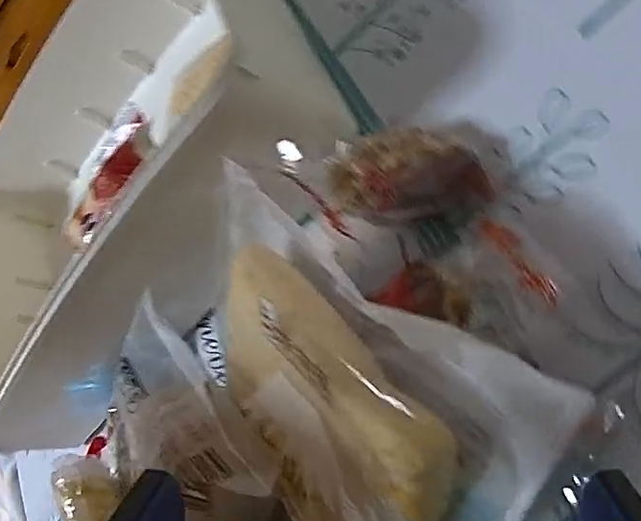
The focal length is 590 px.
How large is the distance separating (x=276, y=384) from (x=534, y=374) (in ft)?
0.28

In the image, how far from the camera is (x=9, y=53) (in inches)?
42.24

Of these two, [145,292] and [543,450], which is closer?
[543,450]

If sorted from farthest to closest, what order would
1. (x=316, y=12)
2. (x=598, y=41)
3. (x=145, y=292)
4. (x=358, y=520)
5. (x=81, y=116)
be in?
(x=81, y=116), (x=316, y=12), (x=145, y=292), (x=598, y=41), (x=358, y=520)

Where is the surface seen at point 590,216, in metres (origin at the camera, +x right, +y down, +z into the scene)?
(0.090, -0.016, 0.182)

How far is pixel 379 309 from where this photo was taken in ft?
0.48

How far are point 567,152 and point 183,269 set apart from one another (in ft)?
0.55

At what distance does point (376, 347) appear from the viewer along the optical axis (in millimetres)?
146

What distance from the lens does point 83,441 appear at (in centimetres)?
36.3

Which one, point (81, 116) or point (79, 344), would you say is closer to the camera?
point (79, 344)

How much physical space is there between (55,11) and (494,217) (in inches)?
45.78

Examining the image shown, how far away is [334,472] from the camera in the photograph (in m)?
0.16

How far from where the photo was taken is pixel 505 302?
16.6 cm

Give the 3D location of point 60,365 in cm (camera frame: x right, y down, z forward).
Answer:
(-13.6, 5.1, 28.1)

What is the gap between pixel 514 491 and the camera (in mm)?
126

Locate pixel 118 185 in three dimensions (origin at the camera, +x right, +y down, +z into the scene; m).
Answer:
(-0.102, -0.039, 0.284)

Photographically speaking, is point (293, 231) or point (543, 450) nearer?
point (543, 450)

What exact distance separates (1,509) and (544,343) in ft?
3.02

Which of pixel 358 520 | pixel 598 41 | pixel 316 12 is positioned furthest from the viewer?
pixel 316 12

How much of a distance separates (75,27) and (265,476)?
35.1 cm

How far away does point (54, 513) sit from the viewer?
0.40 m

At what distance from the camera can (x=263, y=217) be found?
7.36 inches

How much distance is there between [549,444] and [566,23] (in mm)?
169
